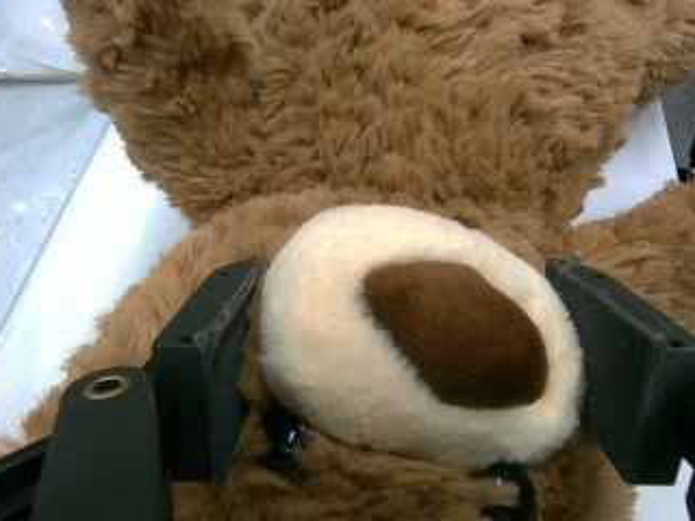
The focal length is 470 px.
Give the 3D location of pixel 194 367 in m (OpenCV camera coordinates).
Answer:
(-0.022, 0.015, 0.068)

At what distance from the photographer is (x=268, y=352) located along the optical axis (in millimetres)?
82

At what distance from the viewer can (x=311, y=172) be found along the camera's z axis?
0.16 m

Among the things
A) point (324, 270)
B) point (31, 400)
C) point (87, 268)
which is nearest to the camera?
point (324, 270)

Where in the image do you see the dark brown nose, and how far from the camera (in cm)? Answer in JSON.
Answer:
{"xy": [457, 331], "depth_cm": 7.8}

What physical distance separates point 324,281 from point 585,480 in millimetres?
58

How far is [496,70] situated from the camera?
15.4cm

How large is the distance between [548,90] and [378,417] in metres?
0.13

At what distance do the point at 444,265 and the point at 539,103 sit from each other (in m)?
0.09

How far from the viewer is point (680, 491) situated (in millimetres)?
145

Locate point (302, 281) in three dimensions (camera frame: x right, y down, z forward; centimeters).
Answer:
(-0.8, 0.4, 8.5)

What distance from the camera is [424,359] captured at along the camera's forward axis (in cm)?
7.7

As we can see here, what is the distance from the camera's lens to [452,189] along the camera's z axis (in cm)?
14.8

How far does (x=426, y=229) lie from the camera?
94 millimetres

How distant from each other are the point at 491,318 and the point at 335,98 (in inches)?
4.22

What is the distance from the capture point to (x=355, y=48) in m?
0.16

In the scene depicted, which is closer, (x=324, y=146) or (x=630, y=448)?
(x=630, y=448)

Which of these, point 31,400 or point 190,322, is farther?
point 31,400
